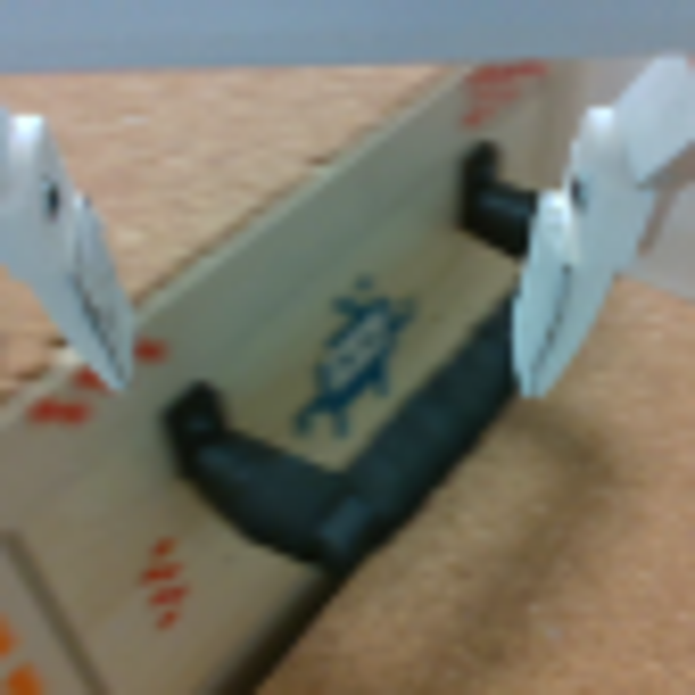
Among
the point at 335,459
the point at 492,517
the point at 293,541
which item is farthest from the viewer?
the point at 492,517

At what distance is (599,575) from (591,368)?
0.452ft

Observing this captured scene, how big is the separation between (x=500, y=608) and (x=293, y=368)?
0.557 ft

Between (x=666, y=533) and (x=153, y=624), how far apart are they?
0.256m

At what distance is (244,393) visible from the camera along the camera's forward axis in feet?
1.024

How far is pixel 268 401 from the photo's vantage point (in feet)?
1.079

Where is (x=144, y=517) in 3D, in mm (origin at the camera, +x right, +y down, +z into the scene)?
(-72, 57, 297)

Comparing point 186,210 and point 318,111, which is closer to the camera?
point 186,210

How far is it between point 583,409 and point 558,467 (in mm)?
45

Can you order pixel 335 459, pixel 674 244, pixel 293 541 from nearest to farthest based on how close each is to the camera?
pixel 293 541
pixel 335 459
pixel 674 244

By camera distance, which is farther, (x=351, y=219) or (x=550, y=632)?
(x=550, y=632)

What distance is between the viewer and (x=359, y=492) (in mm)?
281

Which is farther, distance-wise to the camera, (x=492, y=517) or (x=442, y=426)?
(x=492, y=517)

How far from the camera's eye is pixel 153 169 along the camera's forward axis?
0.300 meters

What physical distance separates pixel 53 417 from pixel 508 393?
15.8 cm

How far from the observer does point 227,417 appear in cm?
29.7

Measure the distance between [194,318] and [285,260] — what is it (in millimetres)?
43

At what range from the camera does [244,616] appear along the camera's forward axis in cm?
38.8

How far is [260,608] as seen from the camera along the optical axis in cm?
39.7

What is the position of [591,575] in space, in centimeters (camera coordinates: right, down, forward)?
(11.4, 11.0, 42.5)

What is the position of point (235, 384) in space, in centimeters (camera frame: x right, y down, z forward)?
(-4.2, 1.3, 30.5)

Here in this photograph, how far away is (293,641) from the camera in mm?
433

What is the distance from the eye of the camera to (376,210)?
13.02 inches
